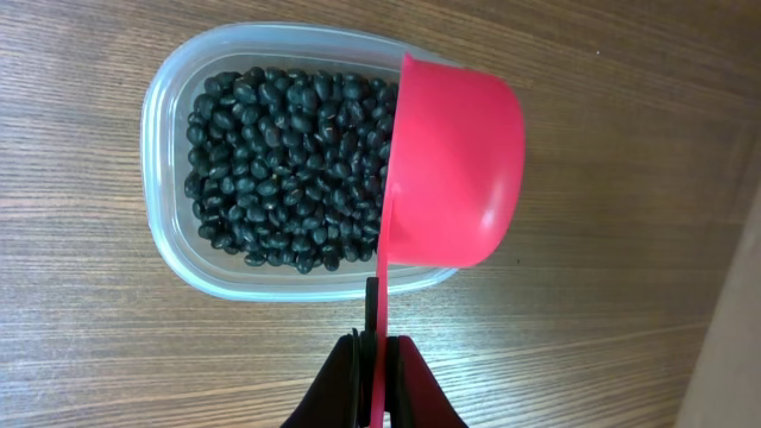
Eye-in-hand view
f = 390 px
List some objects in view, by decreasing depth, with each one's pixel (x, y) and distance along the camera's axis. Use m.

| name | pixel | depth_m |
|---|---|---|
| black bean | [351, 253] | 0.207 |
| black bean | [332, 262] | 0.198 |
| black bean | [304, 263] | 0.192 |
| black bean | [294, 196] | 0.189 |
| black bean | [288, 183] | 0.188 |
| black bean | [253, 259] | 0.186 |
| black bean | [255, 213] | 0.184 |
| black bean | [220, 240] | 0.183 |
| black bean | [226, 184] | 0.182 |
| black bean | [208, 230] | 0.181 |
| black bean | [301, 123] | 0.181 |
| black bean | [196, 155] | 0.178 |
| black bean | [217, 171] | 0.177 |
| black bean | [268, 92] | 0.175 |
| black bean | [196, 134] | 0.173 |
| black bean | [205, 105] | 0.169 |
| clear plastic container | [168, 101] | 0.147 |

